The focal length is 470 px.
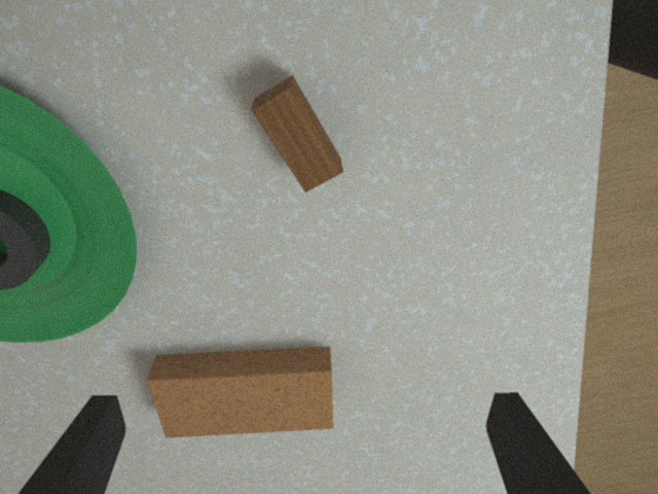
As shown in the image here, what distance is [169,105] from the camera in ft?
0.88

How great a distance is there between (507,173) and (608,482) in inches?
94.86

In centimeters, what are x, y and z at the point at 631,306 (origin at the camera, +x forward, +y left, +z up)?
(155.7, -101.3, -19.8)

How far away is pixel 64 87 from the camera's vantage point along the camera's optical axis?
0.26 m

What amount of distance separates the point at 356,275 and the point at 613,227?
52.82 inches

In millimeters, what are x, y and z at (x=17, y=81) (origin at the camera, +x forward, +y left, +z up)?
(259, 173, 92)

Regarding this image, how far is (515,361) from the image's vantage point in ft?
1.29

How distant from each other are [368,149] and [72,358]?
0.930ft

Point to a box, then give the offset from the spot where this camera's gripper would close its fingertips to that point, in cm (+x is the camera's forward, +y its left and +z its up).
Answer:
(243,391), offset (23.4, 6.1, -6.8)

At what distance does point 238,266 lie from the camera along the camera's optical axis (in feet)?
1.08

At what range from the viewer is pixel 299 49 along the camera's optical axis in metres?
0.26

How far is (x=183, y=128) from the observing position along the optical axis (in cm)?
27.7

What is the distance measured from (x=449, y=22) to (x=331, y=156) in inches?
3.80

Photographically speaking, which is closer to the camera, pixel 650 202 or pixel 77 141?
pixel 77 141

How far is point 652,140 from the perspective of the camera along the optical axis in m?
1.25

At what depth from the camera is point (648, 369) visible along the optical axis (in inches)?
67.96

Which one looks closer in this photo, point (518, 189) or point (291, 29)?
point (291, 29)

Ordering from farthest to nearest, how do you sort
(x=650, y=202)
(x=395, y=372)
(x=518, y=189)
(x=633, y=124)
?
(x=650, y=202), (x=633, y=124), (x=395, y=372), (x=518, y=189)

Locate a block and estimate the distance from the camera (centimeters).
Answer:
[297, 134], 25.6 centimeters
